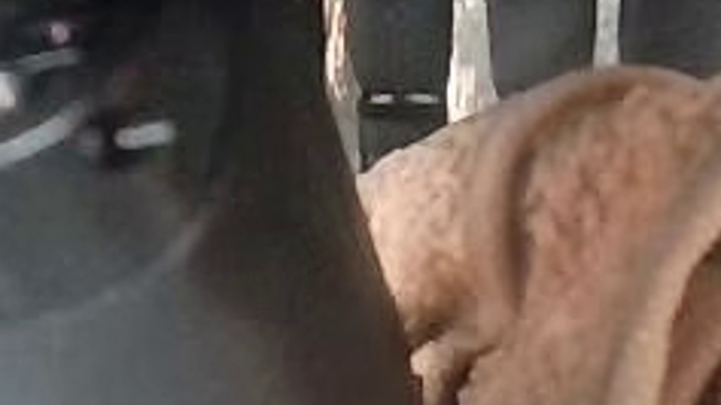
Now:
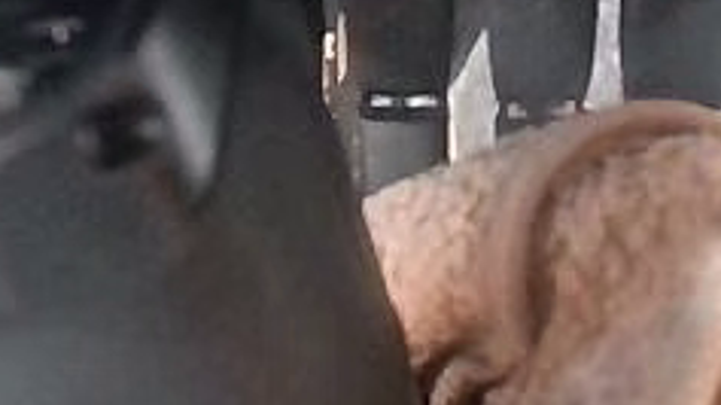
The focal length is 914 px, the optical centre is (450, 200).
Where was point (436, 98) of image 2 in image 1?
on the gripper
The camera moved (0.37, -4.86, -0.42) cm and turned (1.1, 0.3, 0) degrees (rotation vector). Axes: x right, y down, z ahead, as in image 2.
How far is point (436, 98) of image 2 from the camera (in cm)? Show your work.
Same point in image 1: it moves with the camera, so can't triangulate
Depth by eye ≈ 12.3 cm
